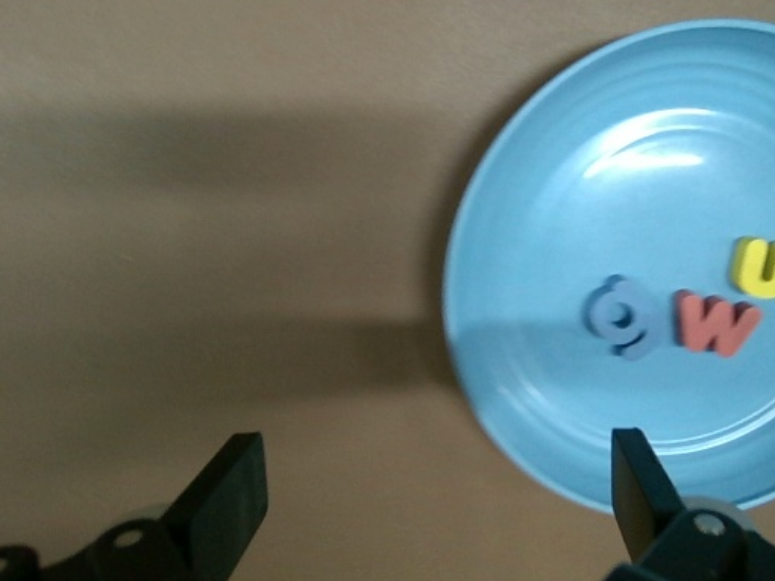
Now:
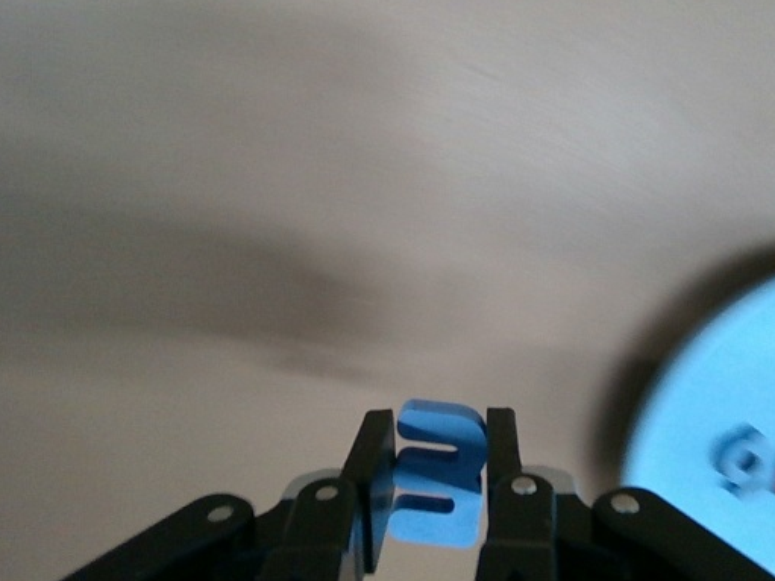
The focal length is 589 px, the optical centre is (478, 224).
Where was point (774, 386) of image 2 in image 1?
[626, 224]
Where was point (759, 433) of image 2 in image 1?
[627, 280]
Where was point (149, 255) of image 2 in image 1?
out of view
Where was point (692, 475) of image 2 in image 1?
[569, 348]
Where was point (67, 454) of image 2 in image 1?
out of view
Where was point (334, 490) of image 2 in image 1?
on the gripper
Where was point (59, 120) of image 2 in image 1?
out of view
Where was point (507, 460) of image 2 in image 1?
on the gripper
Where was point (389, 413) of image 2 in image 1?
on the gripper
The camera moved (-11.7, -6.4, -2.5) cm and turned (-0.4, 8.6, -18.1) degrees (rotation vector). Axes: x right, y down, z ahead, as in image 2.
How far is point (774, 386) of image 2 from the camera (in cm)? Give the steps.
Match in image 1: (626, 224)
Lens distortion: small
Corrected for the turn = (626, 224) rotated by (0.4, -8.6, 18.1) degrees = (530, 251)
Disparity in x = 530 − 774 = -244 px
Pixels from centre = 530 − 478 = 52 px
Depth = (focal length × move right − pixels from centre × move ahead) ÷ disparity = (589 × (-11.7) − 52 × (-2.5)) ÷ (-244) = (-6891.3 − (-130)) ÷ (-244) = -6761.3 ÷ (-244) = 27.7 cm
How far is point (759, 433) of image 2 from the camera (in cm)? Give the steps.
Match in image 1: (627, 280)
Lens distortion: small
Corrected for the turn = (627, 280) rotated by (0.4, -8.6, 18.1) degrees = (514, 303)
Disparity in x = 514 − 759 = -245 px
Pixels from centre = 514 − 478 = 36 px
Depth = (focal length × move right − pixels from centre × move ahead) ÷ disparity = (589 × (-11.7) − 36 × (-2.5)) ÷ (-245) = (-6891.3 − (-90)) ÷ (-245) = -6801.3 ÷ (-245) = 27.8 cm
